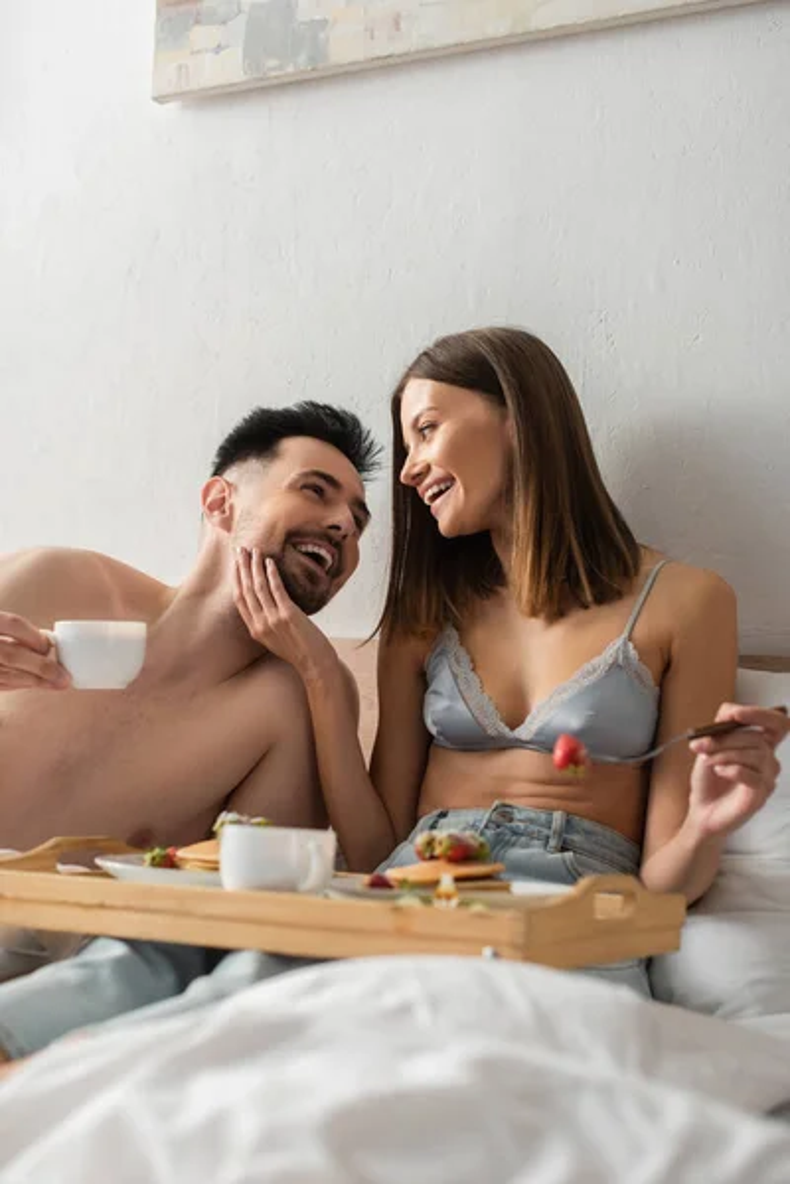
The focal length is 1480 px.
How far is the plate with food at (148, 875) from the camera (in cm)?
145.7
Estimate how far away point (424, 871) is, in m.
1.415
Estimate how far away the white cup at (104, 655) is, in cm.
164.3
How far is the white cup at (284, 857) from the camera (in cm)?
133.4
